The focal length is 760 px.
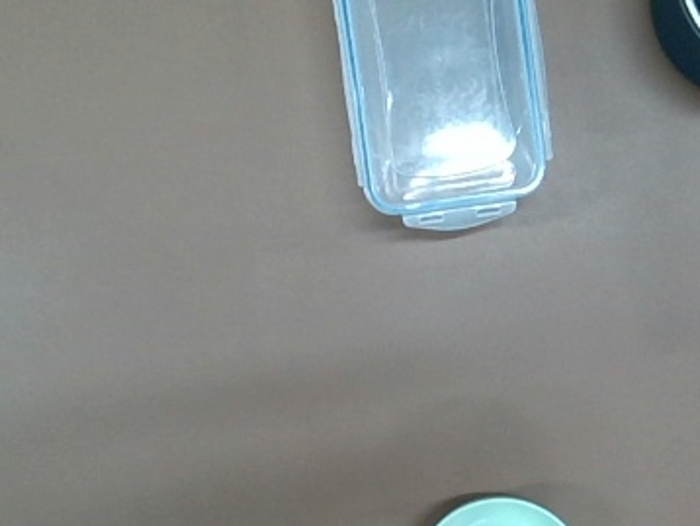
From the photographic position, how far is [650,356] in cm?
59.1

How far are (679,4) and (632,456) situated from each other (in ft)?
1.131

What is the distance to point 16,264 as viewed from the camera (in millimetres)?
656

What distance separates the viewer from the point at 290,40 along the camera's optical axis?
0.628 m

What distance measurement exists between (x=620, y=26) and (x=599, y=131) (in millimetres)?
82

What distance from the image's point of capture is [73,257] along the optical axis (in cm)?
65.0

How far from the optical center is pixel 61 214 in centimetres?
65.1

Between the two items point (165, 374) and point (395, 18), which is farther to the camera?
point (165, 374)

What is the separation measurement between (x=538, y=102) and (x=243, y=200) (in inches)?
9.64

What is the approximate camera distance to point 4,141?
2.154ft

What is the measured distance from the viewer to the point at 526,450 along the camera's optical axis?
23.76 inches

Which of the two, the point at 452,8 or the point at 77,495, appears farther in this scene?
the point at 77,495

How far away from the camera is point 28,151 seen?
654 mm

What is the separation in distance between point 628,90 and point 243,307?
354mm

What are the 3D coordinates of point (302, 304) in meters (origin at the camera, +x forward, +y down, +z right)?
(0.626, 0.034, -0.038)

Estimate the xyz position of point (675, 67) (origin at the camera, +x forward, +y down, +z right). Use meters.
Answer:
(0.590, -0.154, 0.256)

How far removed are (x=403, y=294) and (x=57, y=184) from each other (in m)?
0.296

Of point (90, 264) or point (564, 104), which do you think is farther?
point (90, 264)

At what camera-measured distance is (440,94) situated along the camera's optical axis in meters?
0.576

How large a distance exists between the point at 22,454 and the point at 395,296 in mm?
346

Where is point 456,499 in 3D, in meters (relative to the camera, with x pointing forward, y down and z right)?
(0.611, 0.197, 0.089)
